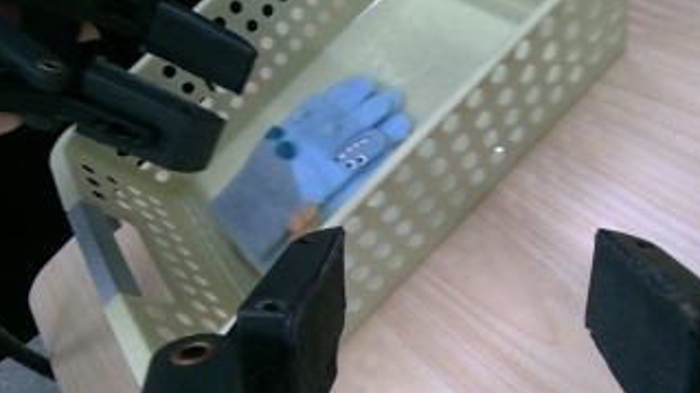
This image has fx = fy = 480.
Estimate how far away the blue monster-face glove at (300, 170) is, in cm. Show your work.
Actual size ≈ 13.7 cm
Edge pixels: (226, 234), (393, 92)
Size in pixels = √((393 − 226)² + (234 − 92)²) = 219 px
Depth = focal length × actual size ÷ size in pixels = 480 × 13.7 ÷ 219 = 30.0 cm
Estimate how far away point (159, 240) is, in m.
0.285
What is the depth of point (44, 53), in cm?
14.1
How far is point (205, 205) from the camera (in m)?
0.344
